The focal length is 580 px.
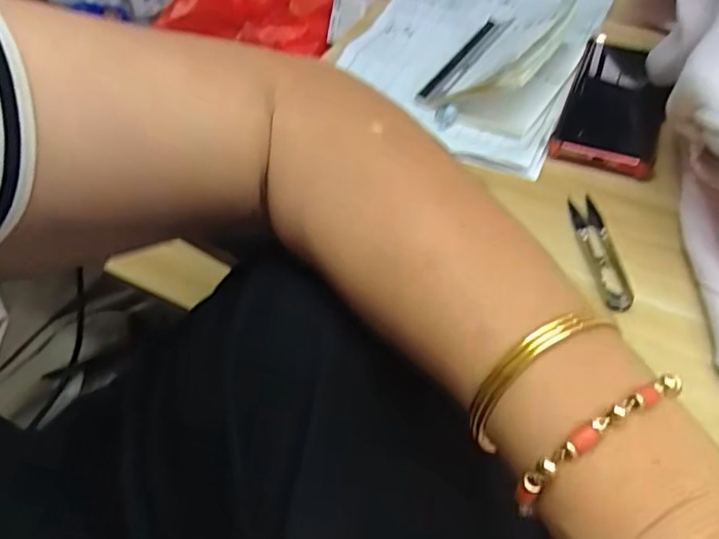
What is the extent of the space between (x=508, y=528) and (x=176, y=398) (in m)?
0.161

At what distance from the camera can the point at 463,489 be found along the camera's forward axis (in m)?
0.256

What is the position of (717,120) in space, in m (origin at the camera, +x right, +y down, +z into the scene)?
(0.209, -0.087, 0.325)

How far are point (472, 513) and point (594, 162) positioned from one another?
28.7cm

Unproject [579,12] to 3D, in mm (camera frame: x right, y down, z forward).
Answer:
(203, -237, 523)

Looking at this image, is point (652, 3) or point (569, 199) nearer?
point (569, 199)

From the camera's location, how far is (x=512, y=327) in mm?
175

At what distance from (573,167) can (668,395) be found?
1.006 feet

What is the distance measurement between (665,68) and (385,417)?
1.247ft

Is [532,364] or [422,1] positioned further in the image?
[422,1]

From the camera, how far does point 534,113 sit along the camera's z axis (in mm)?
454

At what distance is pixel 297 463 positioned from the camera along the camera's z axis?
26.8cm

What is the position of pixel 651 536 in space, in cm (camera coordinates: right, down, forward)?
(7.5, 6.8, 14.3)

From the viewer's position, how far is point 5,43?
18.0 cm

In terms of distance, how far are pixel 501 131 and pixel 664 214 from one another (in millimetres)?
138

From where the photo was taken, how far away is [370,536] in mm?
269

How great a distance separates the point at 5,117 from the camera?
0.584ft

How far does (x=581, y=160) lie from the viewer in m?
0.433

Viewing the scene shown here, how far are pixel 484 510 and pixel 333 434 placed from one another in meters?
0.075

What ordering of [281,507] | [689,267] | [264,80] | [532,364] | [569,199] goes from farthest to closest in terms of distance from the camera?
[569,199] → [689,267] → [281,507] → [264,80] → [532,364]

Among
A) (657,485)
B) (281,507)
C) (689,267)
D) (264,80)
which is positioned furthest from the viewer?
(689,267)

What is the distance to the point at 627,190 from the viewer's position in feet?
1.395

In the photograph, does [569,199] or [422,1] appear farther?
[422,1]
